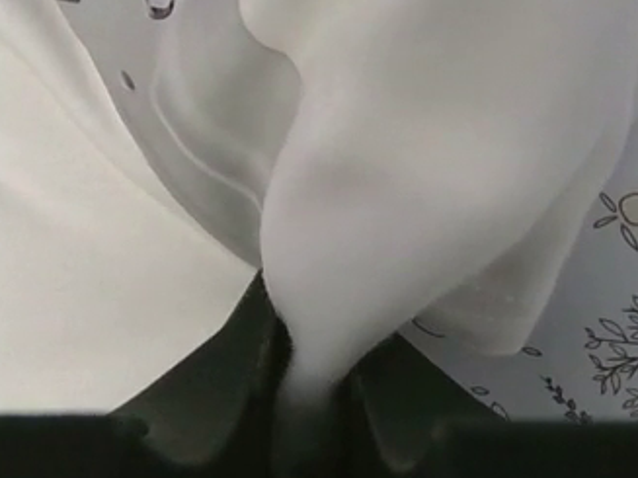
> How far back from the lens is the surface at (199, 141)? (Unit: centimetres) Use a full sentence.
Relative to the camera, the surface at (199, 141) sits at a depth of 13.1cm.
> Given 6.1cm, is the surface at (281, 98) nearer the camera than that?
Nope
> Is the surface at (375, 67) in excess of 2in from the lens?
Yep
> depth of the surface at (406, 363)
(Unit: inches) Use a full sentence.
The estimated depth of the surface at (406, 363) from the camera is 3.8in.
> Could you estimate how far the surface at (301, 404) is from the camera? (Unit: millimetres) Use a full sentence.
The distance between the lens and the surface at (301, 404) is 101mm.
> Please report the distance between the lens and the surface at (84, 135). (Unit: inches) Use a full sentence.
The surface at (84, 135) is at a depth of 5.9in.
